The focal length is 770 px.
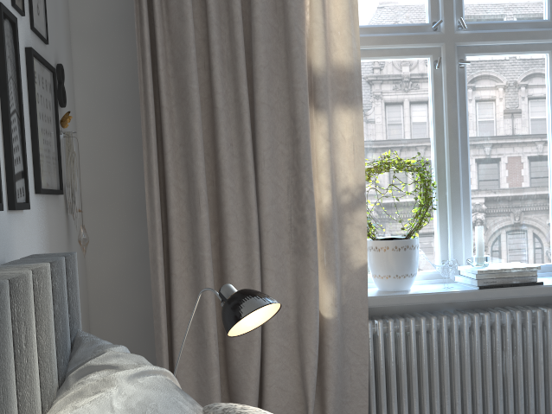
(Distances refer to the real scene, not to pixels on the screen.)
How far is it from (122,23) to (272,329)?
1.33 m

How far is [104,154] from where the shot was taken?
3037 mm

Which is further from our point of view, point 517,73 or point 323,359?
point 517,73

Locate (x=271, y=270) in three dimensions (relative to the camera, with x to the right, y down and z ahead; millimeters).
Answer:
(-18, 237, 2824)

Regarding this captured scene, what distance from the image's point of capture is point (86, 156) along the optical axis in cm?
303

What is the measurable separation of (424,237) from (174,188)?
3.73 ft

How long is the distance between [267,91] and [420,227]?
87cm

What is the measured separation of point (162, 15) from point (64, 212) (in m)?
0.81

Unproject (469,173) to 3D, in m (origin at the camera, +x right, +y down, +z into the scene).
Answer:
(0.83, -0.14, 3.29)

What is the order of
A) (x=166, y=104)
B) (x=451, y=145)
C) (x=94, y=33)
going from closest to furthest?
(x=166, y=104), (x=94, y=33), (x=451, y=145)

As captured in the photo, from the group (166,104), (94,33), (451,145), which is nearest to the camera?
(166,104)

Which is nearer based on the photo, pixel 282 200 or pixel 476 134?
pixel 282 200

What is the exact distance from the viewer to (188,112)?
110 inches

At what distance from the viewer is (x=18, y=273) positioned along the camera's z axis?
1290mm

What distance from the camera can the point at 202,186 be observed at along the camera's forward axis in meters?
2.77

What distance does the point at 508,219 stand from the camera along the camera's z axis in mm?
3328

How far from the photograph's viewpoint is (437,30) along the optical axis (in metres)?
3.27

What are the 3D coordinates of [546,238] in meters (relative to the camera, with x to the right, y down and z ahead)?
(1.18, 0.14, 3.34)

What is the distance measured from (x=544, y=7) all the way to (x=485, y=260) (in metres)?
1.14

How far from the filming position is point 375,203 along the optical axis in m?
3.16

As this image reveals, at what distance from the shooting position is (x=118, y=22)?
304 centimetres

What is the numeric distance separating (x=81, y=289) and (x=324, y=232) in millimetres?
943
